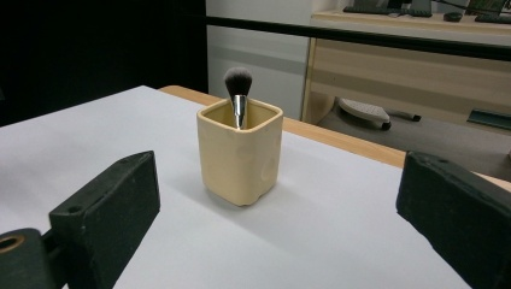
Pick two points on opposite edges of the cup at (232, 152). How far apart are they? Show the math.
Real size ≈ 9.3 cm
Opposite edges: (200, 152), (279, 152)
Apparent size = 279 - 200 = 79 px
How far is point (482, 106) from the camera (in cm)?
112.3
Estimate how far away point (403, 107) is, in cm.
132.5
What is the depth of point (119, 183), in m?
0.07
